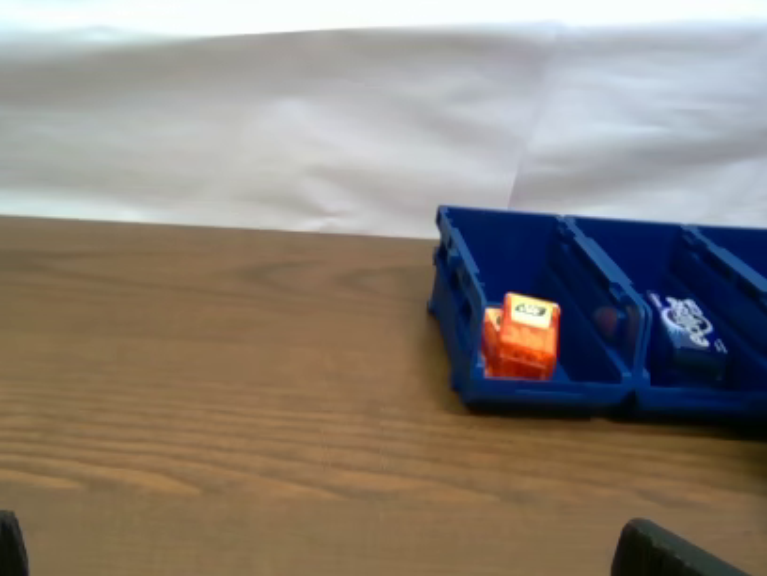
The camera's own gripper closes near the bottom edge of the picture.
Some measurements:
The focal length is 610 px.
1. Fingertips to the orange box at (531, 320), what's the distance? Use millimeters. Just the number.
339
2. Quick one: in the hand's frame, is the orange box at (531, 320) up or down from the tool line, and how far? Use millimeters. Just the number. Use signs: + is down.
99
